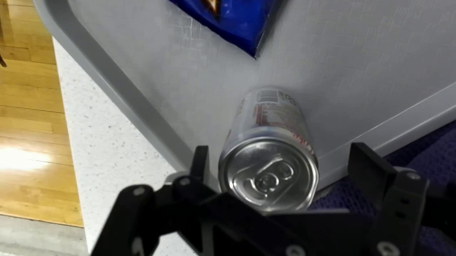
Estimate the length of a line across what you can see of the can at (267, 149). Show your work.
Real size ≈ 5.2 cm
Edges: (221, 154), (311, 146)
Size in pixels = √((311 - 221)² + (154 - 146)²) = 90 px
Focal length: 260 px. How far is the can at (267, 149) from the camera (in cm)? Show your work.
Distance = focal length · real size / size in pixels = 260 · 5.2 / 90 = 15.0 cm
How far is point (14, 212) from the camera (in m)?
1.609
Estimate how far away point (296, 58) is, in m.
0.215
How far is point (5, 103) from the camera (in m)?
1.301
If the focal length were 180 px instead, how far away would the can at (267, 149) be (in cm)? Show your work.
Distance = focal length · real size / size in pixels = 180 · 5.2 / 90 = 10.4 cm
